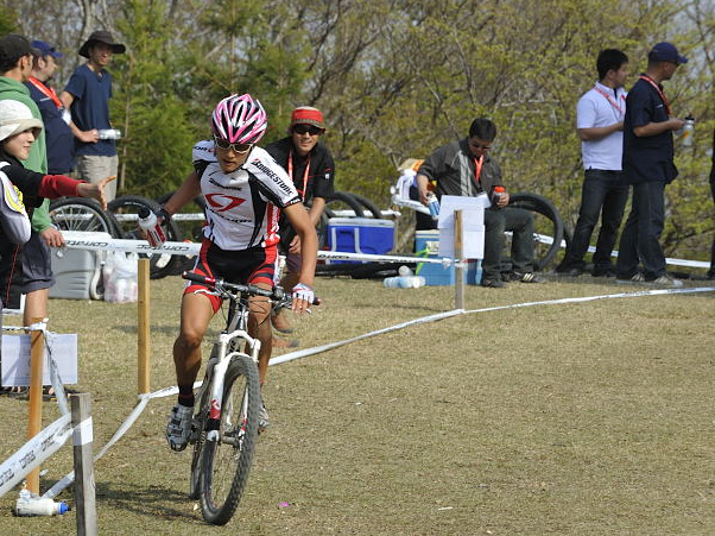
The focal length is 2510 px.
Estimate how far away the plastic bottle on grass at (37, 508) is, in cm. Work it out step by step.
Opposite edges: (12, 510), (69, 507)
Real span ≈ 25.4 cm
Apparent span = √((69 − 12)² + (510 − 507)²) = 57 px
Depth = focal length × real span ÷ apparent span = 2510 × 25.4 ÷ 57 = 1118.5 cm
